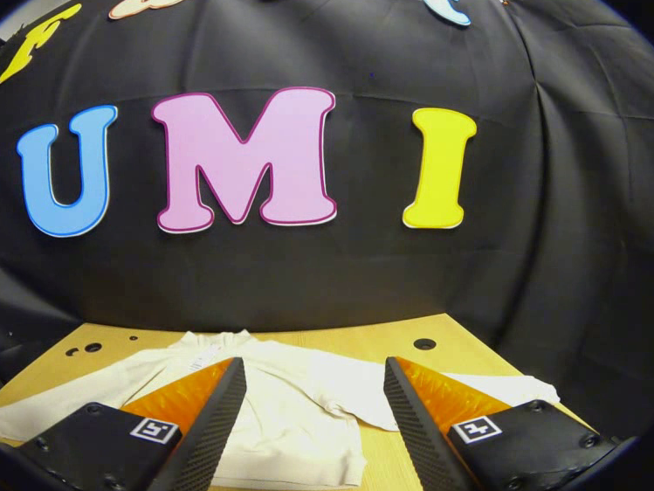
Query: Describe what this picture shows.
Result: A two-fingered gripper is held over a table with a pale long-sleeved top spread out on it, in front of a black backdrop decorated with large colourful letters.
Query: Of the two, the spot at pixel column 251, row 197 and the garment @ column 288, row 433, which one is farther back?
Result: the spot at pixel column 251, row 197
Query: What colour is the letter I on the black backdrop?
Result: Yellow
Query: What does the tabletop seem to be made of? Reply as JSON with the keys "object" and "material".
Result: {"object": "tabletop", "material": "wood or wood-effect board"}
